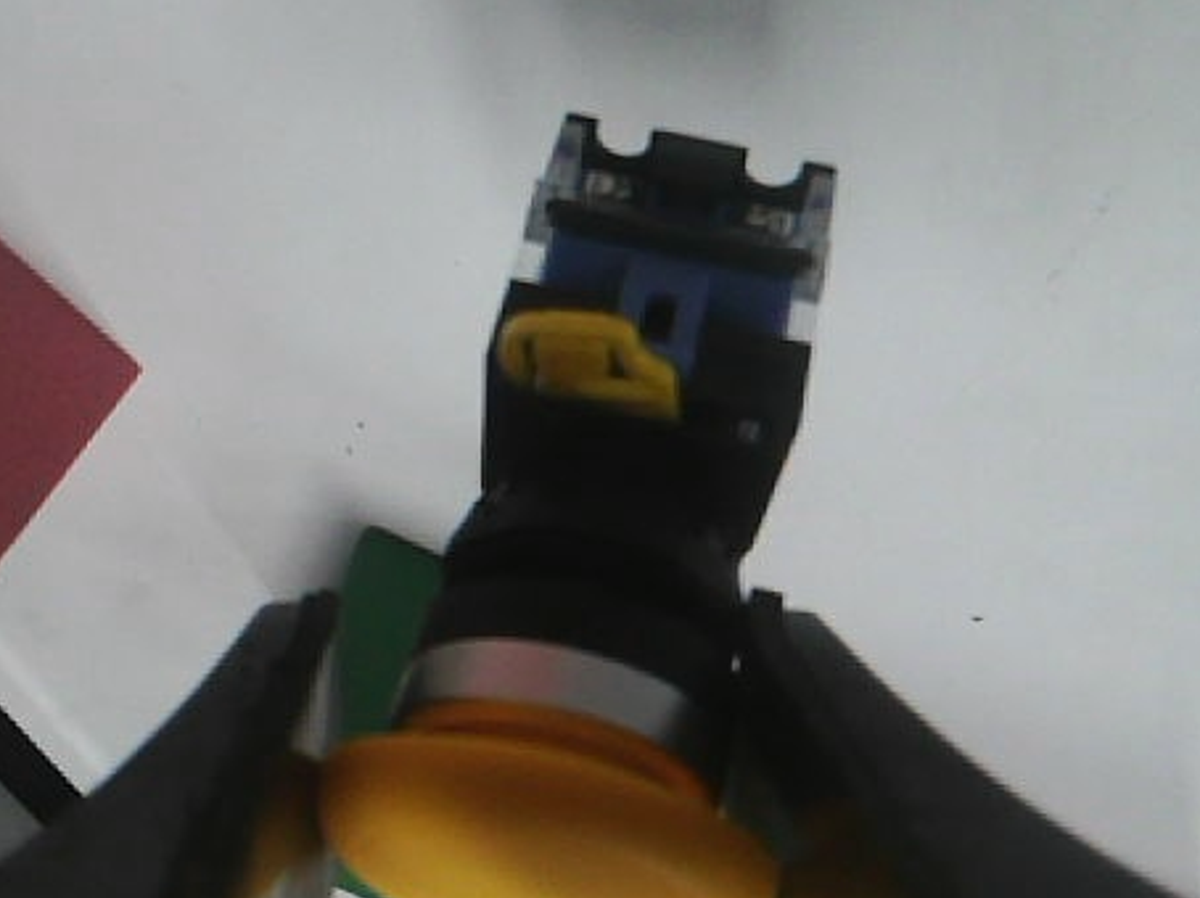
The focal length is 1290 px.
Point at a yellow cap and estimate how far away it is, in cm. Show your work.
Position in the image: (529, 828)
Edges: (327, 772), (773, 893)
Size in pixels = √((773 - 327)² + (893 - 772)²) = 462 px
Real size ≈ 3.5 cm
Distance = focal length × real size / size in pixels = 1290 × 3.5 / 462 = 9.8 cm
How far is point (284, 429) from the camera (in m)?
0.253
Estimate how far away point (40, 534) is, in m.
0.295
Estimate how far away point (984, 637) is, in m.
0.241
